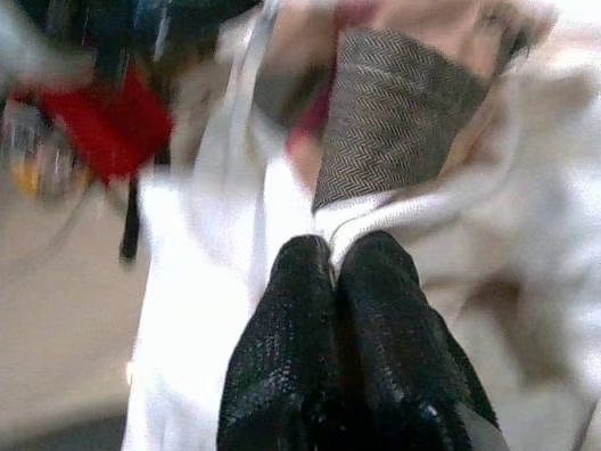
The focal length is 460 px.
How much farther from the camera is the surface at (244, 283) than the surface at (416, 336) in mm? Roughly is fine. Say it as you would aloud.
One hundred thirty-three millimetres.
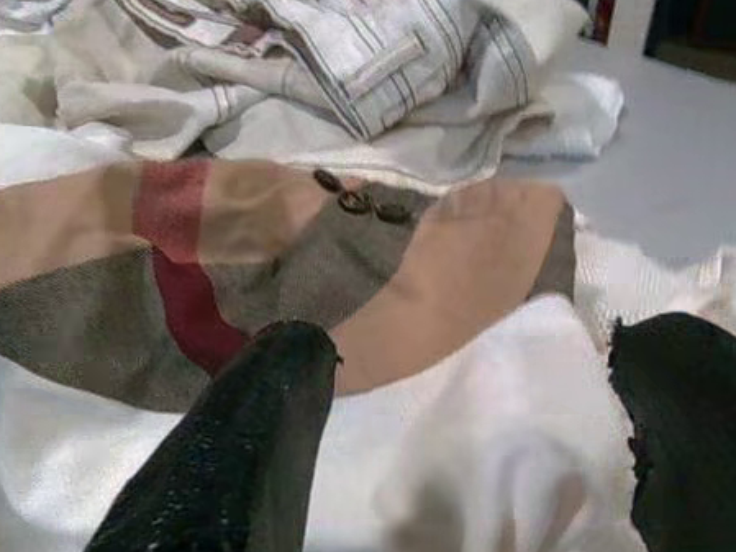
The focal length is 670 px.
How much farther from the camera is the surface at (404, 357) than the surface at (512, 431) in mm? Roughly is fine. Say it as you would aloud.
Thirty-five millimetres.
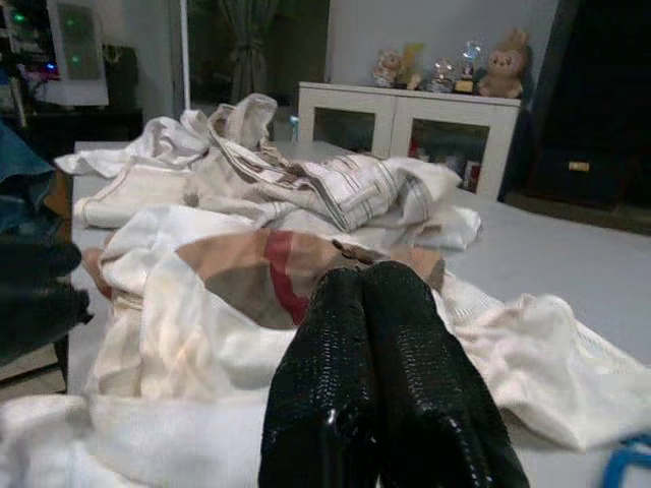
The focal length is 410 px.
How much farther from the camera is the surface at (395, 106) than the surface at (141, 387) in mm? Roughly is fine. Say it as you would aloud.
One thousand one hundred sixty-six millimetres.
